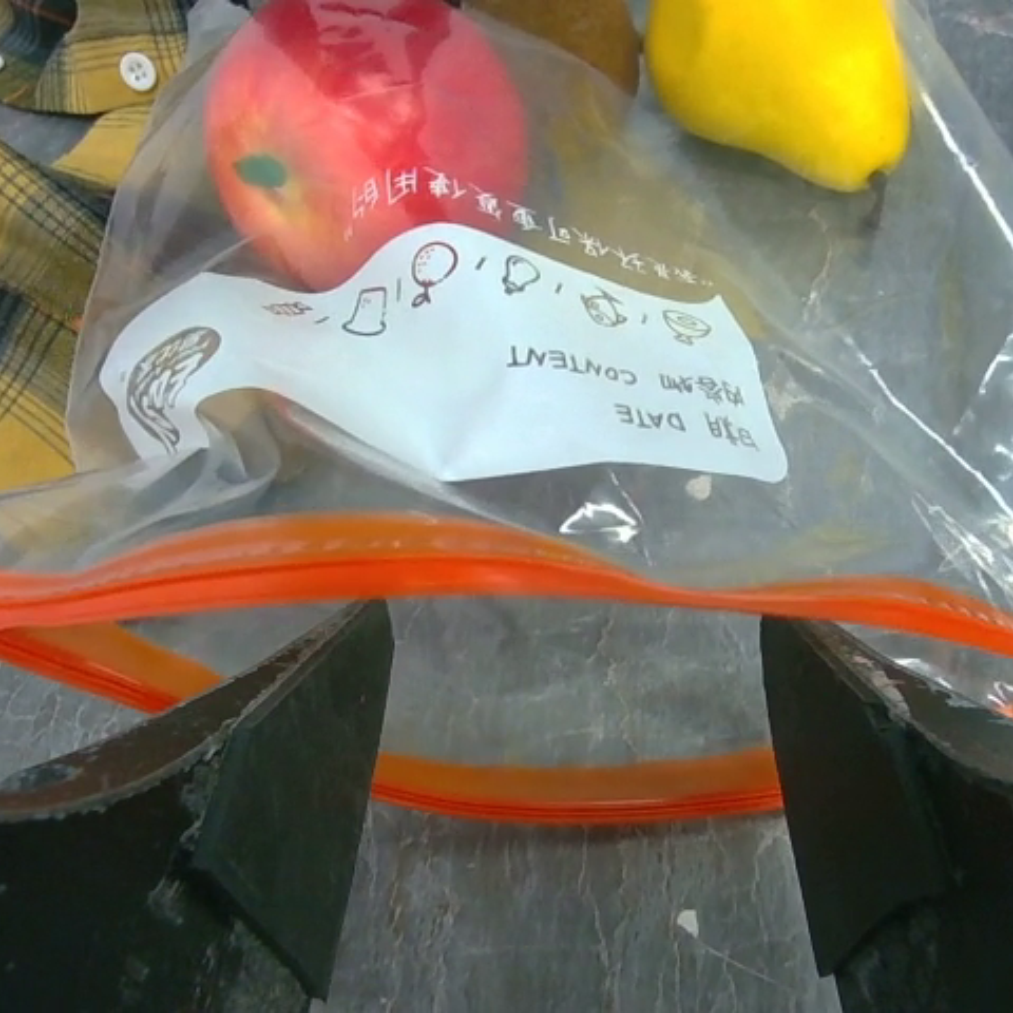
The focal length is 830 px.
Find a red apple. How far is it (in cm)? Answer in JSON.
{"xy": [366, 121], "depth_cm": 18.3}
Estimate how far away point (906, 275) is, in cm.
23.5
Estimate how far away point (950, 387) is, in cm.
21.4
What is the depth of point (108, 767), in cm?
7.8
